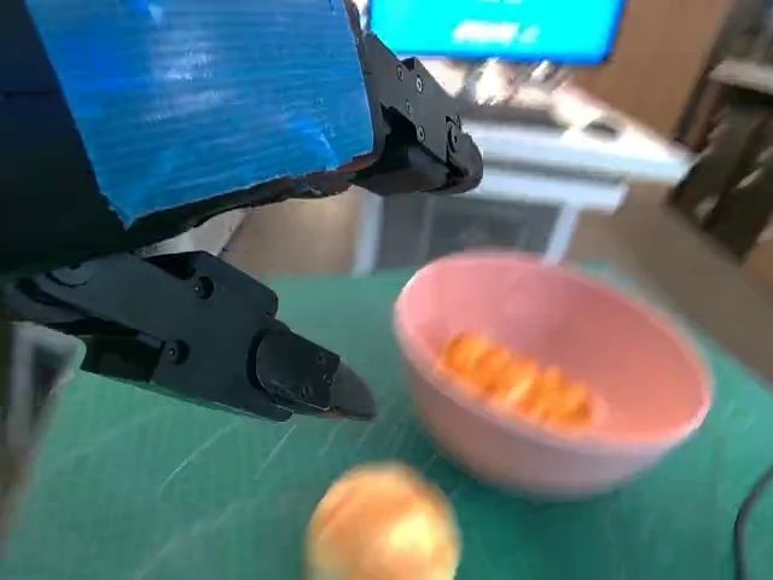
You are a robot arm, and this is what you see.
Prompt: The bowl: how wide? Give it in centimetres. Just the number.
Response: 17

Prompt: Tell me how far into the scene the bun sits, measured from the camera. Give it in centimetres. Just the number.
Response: 22

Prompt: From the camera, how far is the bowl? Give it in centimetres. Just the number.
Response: 35

